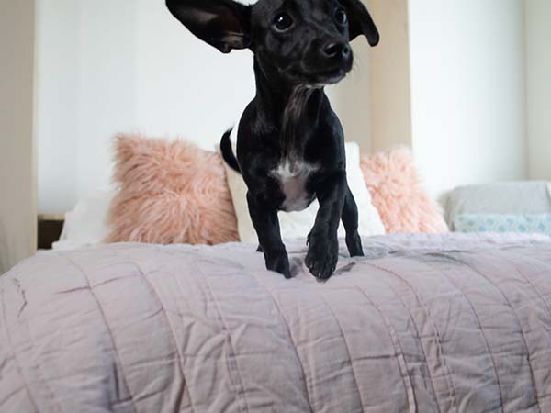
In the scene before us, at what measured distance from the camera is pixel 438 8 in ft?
7.46

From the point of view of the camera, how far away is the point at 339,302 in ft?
1.80

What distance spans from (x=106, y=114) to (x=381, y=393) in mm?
1745

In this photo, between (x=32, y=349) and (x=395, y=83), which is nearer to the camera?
(x=32, y=349)

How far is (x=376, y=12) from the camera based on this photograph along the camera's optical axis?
2.32 meters

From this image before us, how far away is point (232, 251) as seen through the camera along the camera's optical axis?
798mm

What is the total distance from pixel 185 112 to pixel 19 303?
163 centimetres

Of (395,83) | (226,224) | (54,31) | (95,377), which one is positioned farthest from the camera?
(395,83)

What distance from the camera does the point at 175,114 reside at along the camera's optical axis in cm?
206

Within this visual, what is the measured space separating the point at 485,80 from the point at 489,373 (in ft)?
7.10

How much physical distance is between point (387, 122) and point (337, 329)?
191 cm

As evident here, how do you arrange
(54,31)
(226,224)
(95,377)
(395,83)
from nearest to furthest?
(95,377), (226,224), (54,31), (395,83)

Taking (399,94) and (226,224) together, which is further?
(399,94)

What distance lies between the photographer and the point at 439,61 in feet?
7.43

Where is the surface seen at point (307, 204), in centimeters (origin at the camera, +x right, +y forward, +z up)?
(4, 63, 0)

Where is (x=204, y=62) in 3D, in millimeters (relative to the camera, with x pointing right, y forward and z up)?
(-296, 2086, 597)

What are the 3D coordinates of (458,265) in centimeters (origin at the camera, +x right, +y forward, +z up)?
(24, 66, -8)

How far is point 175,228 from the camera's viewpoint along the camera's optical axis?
1463 mm

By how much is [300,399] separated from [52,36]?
1.86 meters

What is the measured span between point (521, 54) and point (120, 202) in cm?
210

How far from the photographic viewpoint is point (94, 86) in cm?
196

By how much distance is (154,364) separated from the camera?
0.47m

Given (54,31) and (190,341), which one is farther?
(54,31)
